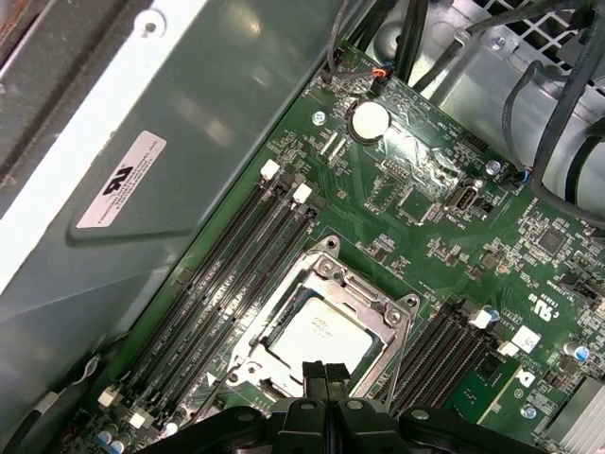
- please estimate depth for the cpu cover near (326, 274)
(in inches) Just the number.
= 8.0
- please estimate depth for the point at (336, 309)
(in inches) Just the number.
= 8.0
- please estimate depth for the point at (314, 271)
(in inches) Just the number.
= 8.1
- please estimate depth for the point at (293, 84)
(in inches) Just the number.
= 7.6
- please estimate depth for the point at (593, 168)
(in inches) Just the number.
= 8.6
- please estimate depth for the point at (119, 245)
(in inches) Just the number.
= 5.0
